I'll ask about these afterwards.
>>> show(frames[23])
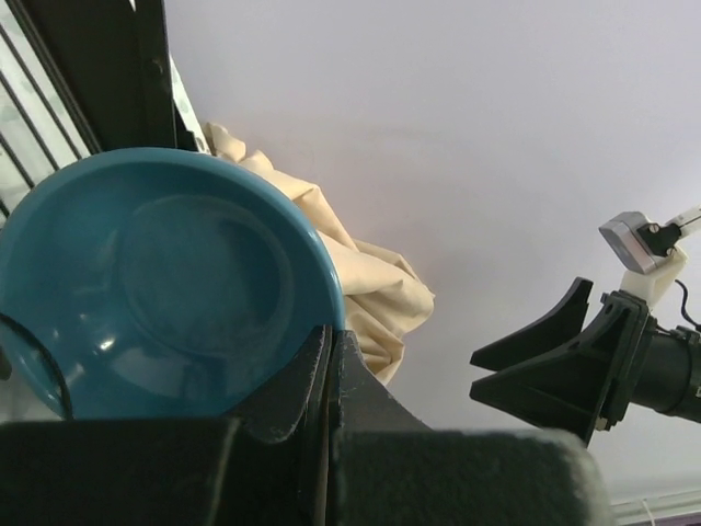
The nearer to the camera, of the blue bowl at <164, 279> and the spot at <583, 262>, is the blue bowl at <164, 279>.
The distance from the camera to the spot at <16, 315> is 13 cm.
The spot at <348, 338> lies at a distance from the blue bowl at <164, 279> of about 8 cm.
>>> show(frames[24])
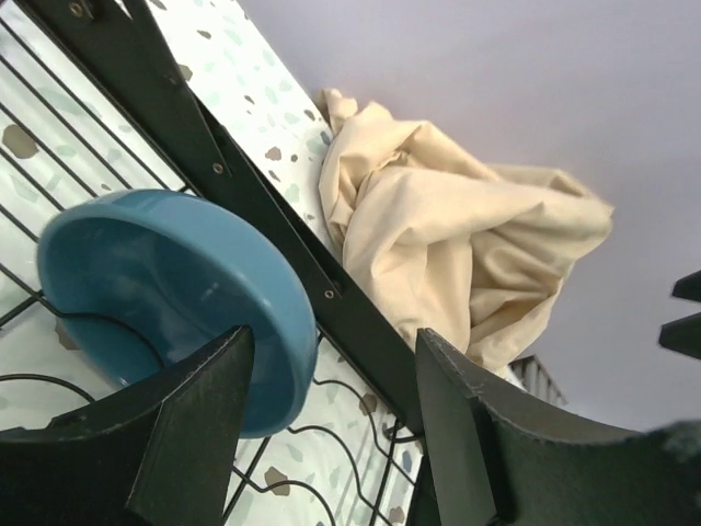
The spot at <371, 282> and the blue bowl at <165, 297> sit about 13 cm from each other.
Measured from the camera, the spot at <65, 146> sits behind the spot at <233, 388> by 10 cm.
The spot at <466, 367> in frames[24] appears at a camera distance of 11 cm.
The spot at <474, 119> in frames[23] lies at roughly 46 cm from the camera.
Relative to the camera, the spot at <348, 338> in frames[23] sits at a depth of 13 cm.
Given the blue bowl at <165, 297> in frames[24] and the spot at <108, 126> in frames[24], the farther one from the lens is the spot at <108, 126> in frames[24].
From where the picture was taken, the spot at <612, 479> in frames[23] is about 67 cm away.
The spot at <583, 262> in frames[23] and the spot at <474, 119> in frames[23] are 23 cm apart.
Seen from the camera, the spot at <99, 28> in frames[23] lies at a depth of 18 cm.
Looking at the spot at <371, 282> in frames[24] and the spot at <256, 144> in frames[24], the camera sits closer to the spot at <371, 282> in frames[24].
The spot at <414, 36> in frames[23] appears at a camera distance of 42 cm.
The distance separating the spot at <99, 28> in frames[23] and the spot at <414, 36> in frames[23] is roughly 32 cm.
